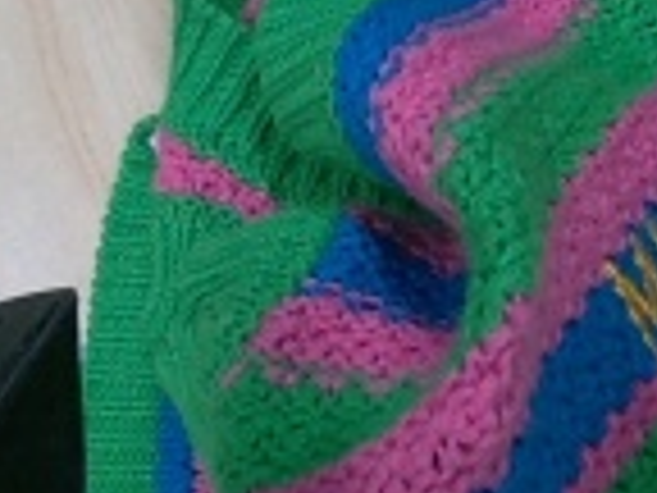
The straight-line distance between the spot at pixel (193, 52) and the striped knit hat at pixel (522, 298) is 8.8 cm.
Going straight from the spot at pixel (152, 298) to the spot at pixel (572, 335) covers 8.6 cm.
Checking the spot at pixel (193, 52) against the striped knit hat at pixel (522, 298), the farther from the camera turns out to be the spot at pixel (193, 52).
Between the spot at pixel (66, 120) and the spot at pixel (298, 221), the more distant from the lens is the spot at pixel (66, 120).
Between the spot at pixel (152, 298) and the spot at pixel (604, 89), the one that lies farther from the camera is the spot at pixel (152, 298).
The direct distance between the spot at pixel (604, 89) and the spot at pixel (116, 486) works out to 10.4 cm.
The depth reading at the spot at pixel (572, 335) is 11.8 cm.
